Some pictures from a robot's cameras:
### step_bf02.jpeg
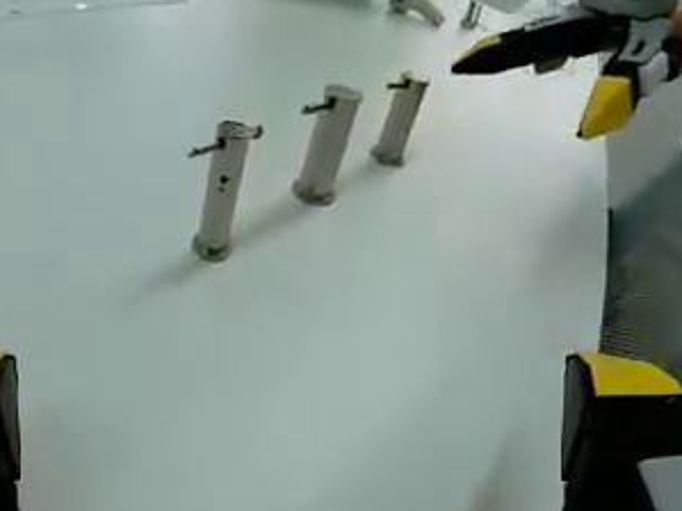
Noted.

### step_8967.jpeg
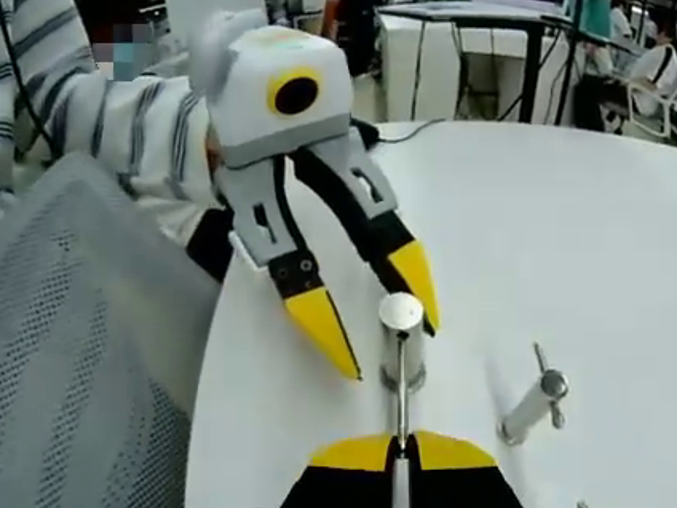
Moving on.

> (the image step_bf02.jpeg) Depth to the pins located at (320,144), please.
Somewhere near 25 cm.
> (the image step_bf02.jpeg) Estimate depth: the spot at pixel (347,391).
The spot at pixel (347,391) sits about 18 cm away.
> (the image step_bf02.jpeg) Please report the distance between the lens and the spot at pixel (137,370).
It's roughly 16 cm from the lens.
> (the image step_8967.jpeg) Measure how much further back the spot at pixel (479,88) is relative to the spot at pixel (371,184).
That's about 183 cm.
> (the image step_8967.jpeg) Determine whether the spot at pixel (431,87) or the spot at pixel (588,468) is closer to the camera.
The spot at pixel (588,468) is in front.
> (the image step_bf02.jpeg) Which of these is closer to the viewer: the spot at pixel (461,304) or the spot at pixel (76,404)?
The spot at pixel (76,404) is the nearer one.
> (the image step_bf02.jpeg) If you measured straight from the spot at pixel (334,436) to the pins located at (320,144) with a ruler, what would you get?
roughly 15 cm
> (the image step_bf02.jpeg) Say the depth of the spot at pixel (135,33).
That's 41 cm.
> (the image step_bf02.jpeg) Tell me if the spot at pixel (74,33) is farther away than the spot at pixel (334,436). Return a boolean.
true
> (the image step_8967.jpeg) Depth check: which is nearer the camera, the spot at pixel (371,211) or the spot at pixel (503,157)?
Looks like the spot at pixel (371,211).
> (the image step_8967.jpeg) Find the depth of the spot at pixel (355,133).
Around 20 cm.
